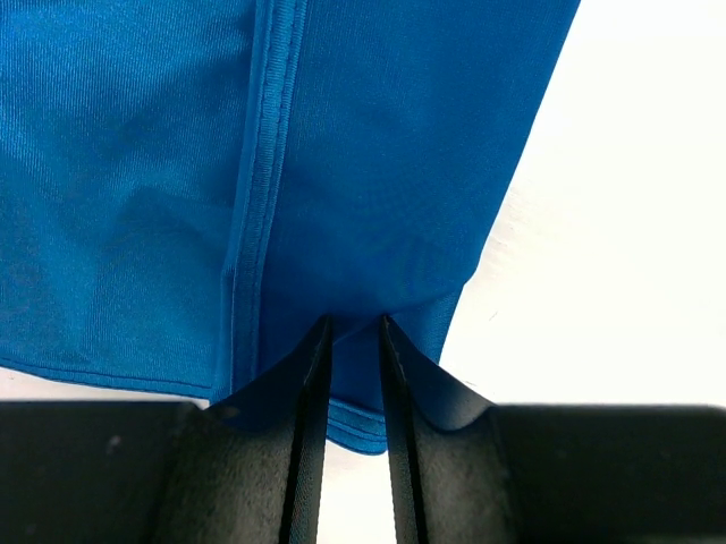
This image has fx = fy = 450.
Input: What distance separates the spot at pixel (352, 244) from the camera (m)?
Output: 0.134
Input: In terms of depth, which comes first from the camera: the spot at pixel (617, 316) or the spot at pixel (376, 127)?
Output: spot at pixel (376, 127)
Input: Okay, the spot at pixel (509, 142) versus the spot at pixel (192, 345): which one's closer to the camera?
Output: spot at pixel (509, 142)
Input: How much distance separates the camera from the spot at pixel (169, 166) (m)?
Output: 0.125
